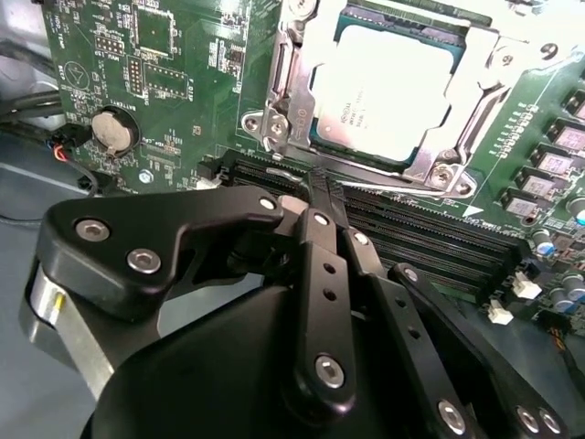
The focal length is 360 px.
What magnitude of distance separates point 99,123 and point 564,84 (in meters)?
0.189

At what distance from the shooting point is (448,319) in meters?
0.100

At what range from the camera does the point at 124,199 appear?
0.084 m

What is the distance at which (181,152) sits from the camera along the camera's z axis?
0.176m

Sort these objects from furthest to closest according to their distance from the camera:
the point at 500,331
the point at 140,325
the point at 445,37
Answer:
1. the point at 500,331
2. the point at 445,37
3. the point at 140,325

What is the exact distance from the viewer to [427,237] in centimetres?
16.9

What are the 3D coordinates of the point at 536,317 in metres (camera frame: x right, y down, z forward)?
(0.127, 0.052, 0.185)

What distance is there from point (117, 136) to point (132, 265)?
125 millimetres

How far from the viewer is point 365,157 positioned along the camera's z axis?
15.2 centimetres

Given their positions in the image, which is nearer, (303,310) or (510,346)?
(303,310)

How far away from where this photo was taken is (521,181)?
0.459ft

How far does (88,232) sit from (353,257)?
2.82 inches

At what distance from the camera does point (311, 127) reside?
145mm

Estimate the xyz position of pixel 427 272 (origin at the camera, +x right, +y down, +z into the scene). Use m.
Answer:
(0.068, 0.027, 0.181)

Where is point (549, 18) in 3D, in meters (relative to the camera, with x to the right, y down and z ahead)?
(0.080, -0.061, 0.111)

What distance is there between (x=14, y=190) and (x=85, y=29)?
96mm

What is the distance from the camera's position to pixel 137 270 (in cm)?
6.9

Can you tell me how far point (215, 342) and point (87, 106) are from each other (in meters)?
0.156

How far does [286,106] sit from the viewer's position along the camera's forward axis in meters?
0.145

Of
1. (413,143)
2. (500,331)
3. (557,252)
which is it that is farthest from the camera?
(500,331)

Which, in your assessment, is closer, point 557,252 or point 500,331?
point 557,252

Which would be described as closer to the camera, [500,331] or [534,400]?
[534,400]
